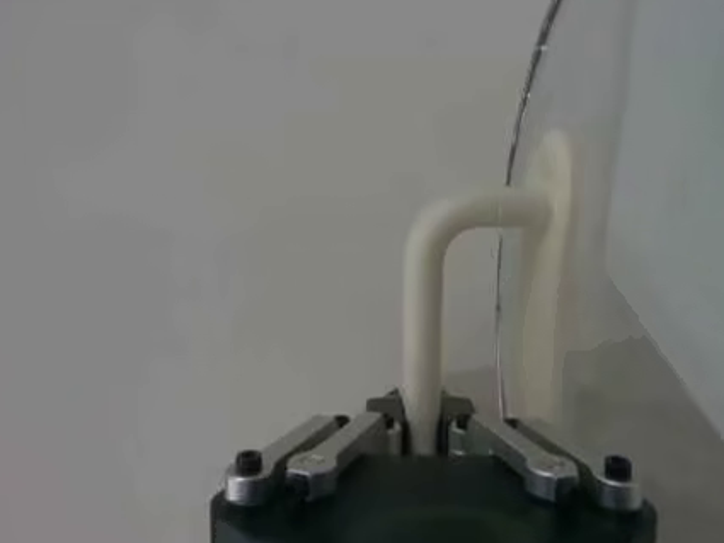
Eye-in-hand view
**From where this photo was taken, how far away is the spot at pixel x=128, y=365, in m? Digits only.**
0.561

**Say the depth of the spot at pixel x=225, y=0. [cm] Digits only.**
46.9

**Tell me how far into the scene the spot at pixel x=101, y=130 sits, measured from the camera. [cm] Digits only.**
52.0

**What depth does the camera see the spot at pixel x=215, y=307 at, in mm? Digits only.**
549

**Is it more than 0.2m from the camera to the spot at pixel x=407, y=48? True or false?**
true

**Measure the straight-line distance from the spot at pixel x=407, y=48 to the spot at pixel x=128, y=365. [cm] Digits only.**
39.8

